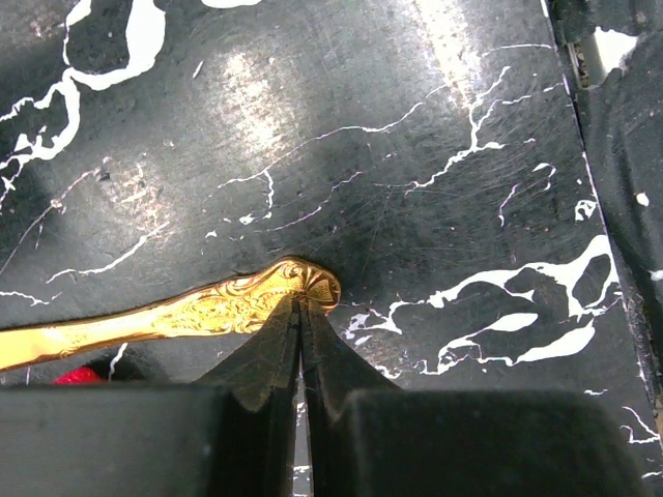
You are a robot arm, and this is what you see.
> How far is the spot at (477, 110) from where the picture was taken? No need to be exact. Don't use digits.
one hundred thirty-four millimetres
> Does the spot at (96, 163) lie beyond 70 millimetres of the camera?
yes
> Find the distance between the spot at (477, 110) and the spot at (654, 44). No need to be exact. Don't use digits.
fifty millimetres
> depth from camera for the spot at (385, 135)
No need to be exact. Don't use digits.
one hundred thirty-seven millimetres
> From the camera's point of view, is the spot at (246, 354) or the spot at (505, 292) farther away?
the spot at (505, 292)
> In this picture, how far from the camera is the spot at (143, 120)? No need to be exact. Don't use digits.
one hundred thirty-eight millimetres
